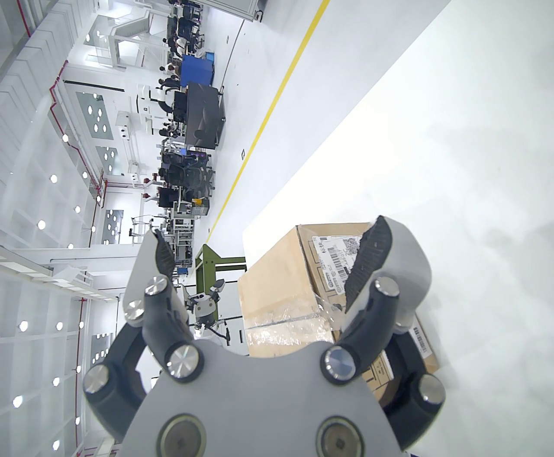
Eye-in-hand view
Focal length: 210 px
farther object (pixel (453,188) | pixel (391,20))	pixel (391,20)
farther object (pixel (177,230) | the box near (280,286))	pixel (177,230)
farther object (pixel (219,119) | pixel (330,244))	pixel (219,119)
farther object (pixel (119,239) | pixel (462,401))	pixel (119,239)
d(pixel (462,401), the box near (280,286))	0.29 m
